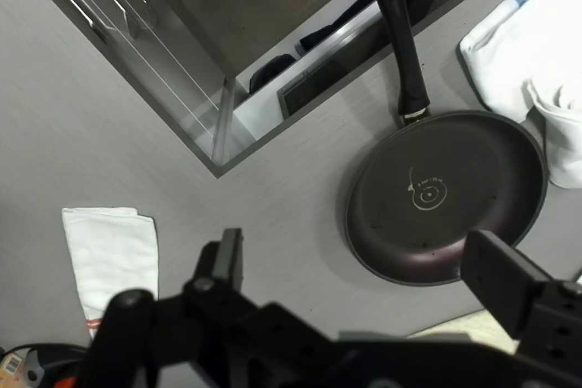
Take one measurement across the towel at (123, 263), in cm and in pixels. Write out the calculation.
Actual size ~ 15.8 cm
Endpoints: (74, 273), (158, 256)
Apparent size = sqrt((158 - 74)**2 + (273 - 256)**2) = 86 px
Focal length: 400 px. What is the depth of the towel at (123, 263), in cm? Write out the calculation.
Depth = focal length * actual size / apparent size = 400 * 15.8 / 86 = 73.5 cm
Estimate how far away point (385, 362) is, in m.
0.088
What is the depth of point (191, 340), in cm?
11.5
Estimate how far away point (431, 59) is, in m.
0.583
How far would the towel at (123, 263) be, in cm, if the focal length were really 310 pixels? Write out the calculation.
Depth = focal length * actual size / apparent size = 310 * 15.8 / 86 = 57.0 cm
